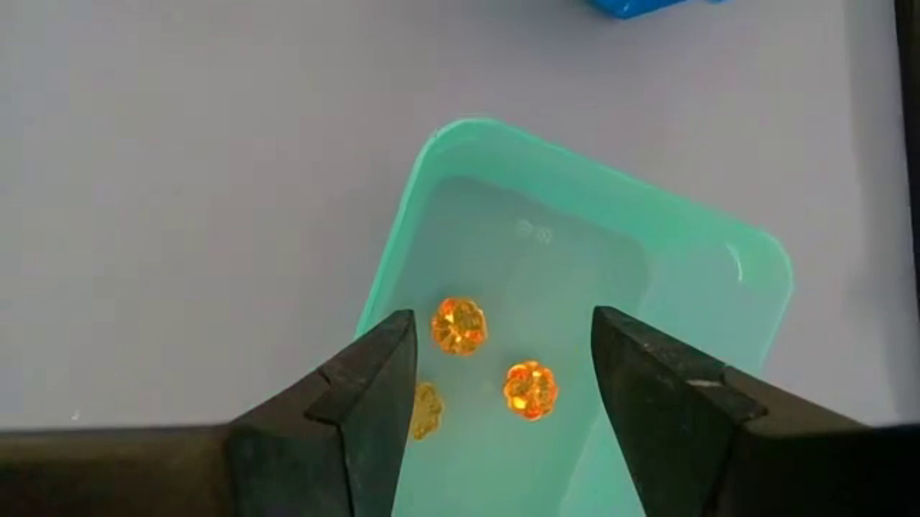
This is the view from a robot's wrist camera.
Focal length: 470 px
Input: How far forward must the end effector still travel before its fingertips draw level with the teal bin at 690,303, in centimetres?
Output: approximately 7.5 cm
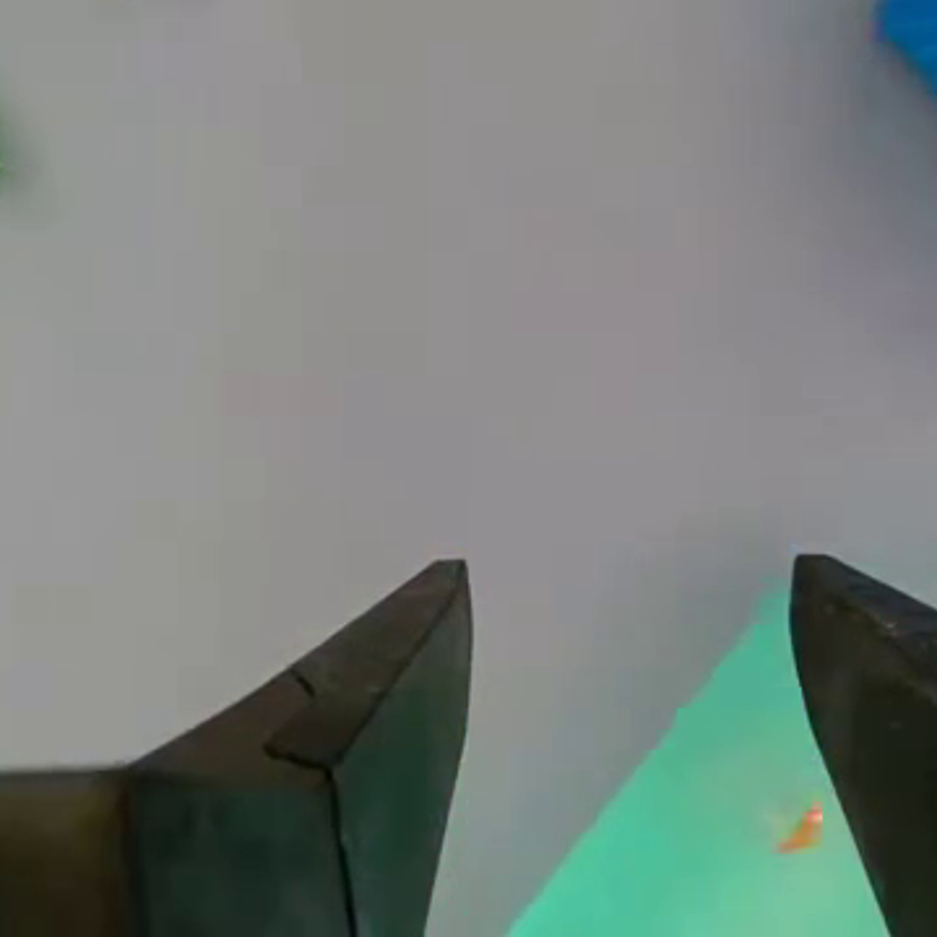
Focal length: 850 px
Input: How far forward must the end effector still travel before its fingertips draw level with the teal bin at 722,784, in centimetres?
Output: approximately 8.8 cm
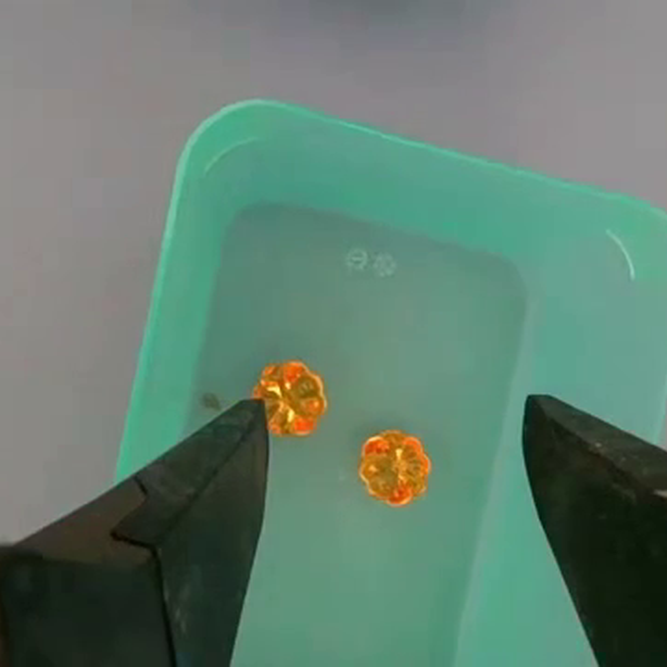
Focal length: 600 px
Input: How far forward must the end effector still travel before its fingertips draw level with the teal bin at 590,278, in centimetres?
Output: approximately 8.2 cm
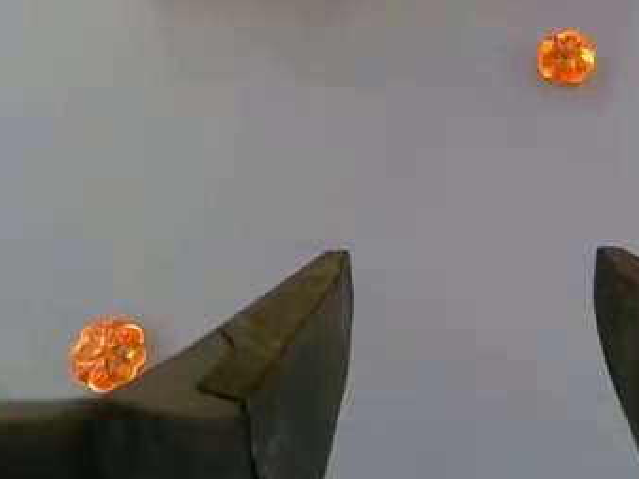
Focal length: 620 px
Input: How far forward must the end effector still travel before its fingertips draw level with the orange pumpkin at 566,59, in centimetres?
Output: approximately 15.6 cm
